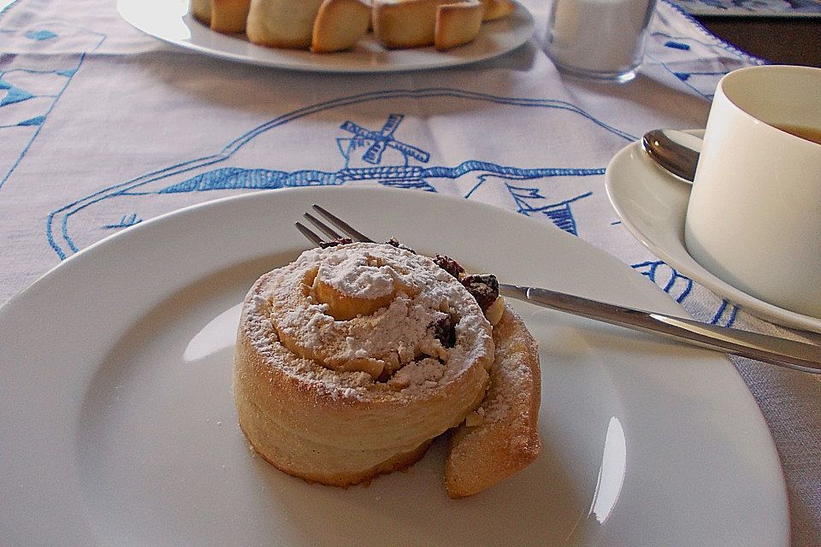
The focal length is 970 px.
the metal spoon vs the cinnamon roll nearer: The cinnamon roll
depth reading for the spot at (x=160, y=236): 12 inches
the spot at (x=266, y=332) distance from viewpoint: 11 inches
point-to-point distance the metal spoon near (x=674, y=151)–the cinnamon roll near (x=362, y=364): 6 inches
Distance (the spot at (x=186, y=279), the spot at (x=266, y=332)): 2 inches
